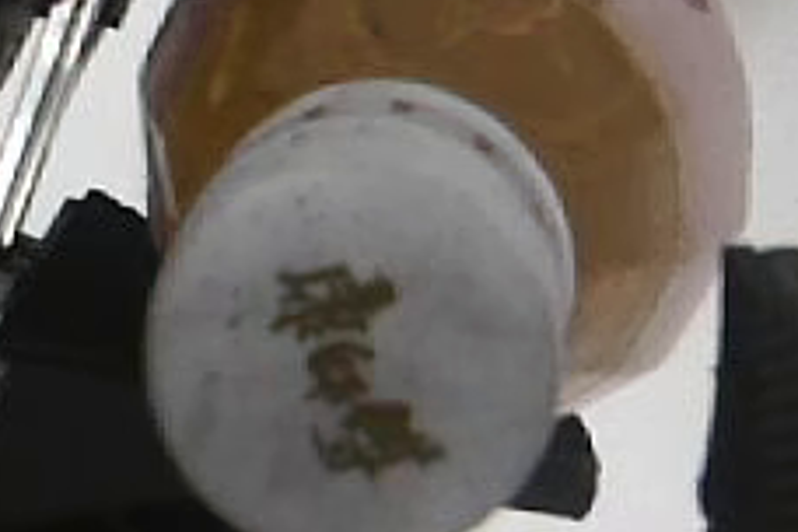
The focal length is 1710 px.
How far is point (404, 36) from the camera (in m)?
0.164
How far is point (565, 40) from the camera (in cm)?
16.5
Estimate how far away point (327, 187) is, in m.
0.124
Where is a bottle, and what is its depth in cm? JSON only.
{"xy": [495, 274], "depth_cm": 12.4}
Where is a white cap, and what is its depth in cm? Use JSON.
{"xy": [362, 302], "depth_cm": 12.4}
